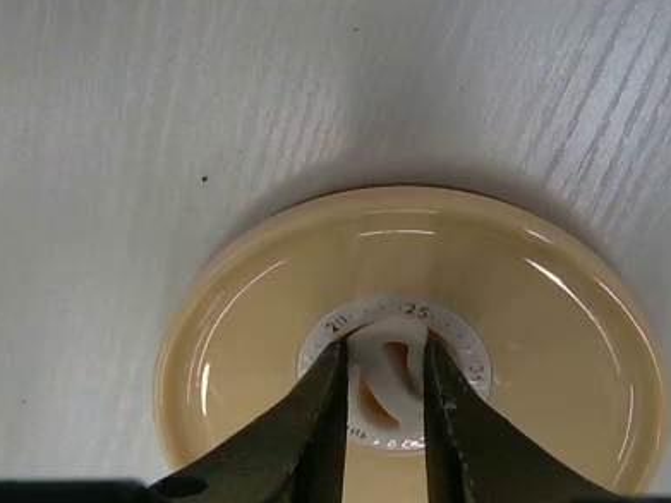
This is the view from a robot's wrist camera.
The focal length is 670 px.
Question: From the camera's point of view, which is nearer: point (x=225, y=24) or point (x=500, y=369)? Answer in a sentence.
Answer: When point (x=225, y=24) and point (x=500, y=369) are compared by distance to the camera, the closer is point (x=225, y=24).

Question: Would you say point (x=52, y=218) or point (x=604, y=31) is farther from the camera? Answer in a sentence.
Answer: Depth comparison of point (x=52, y=218) and point (x=604, y=31): the farther is point (x=52, y=218).

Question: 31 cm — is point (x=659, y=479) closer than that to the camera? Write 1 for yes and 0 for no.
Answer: 1

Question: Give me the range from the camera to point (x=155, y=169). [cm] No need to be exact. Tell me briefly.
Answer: Point (x=155, y=169) is at a depth of 14 cm.

